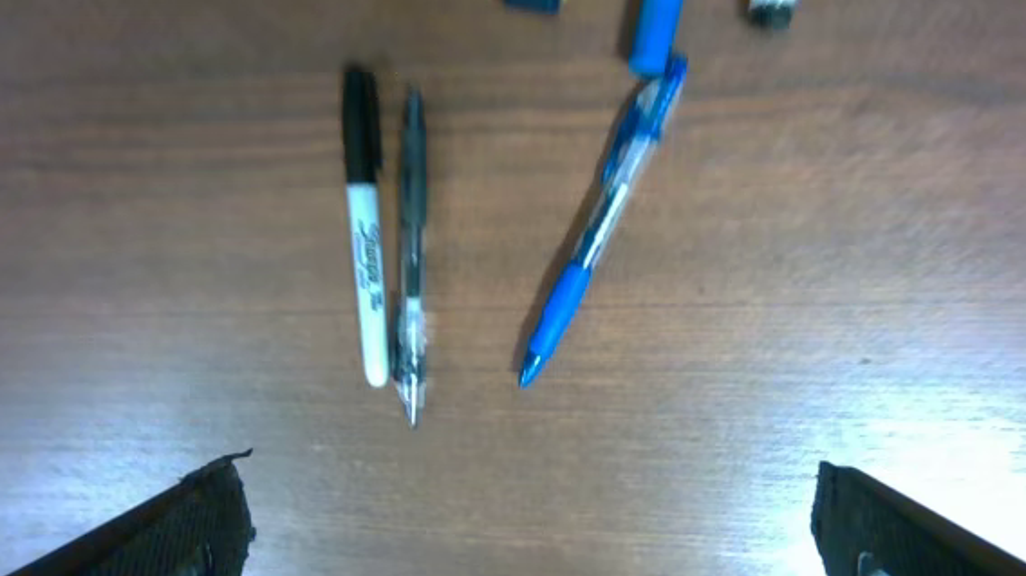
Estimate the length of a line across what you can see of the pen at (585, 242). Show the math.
Real size ≈ 14.4 cm
Endpoints: (518, 381), (677, 56)
Apparent size = √((677 − 518)² + (381 − 56)²) = 362 px
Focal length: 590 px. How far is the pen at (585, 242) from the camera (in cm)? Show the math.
Depth = focal length × real size ÷ apparent size = 590 × 14.4 ÷ 362 = 23.5 cm
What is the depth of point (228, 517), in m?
0.088
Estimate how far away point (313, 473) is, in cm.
27.3
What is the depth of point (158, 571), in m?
0.072
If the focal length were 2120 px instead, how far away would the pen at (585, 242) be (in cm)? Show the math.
Depth = focal length × real size ÷ apparent size = 2120 × 14.4 ÷ 362 = 84.3 cm
